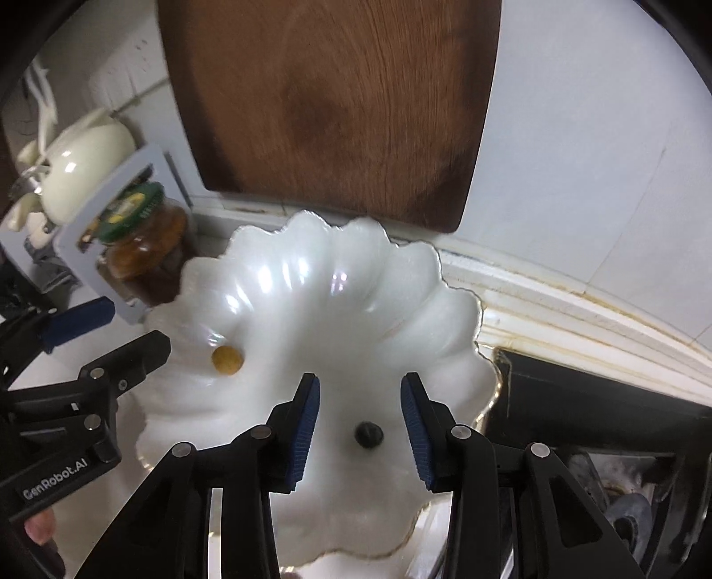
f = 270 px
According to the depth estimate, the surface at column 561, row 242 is 190 millimeters from the camera.
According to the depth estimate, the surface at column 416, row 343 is 234 millimeters from the camera.
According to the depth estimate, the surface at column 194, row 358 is 223 millimeters from the camera.
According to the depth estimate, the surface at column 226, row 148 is 200 millimeters from the camera.
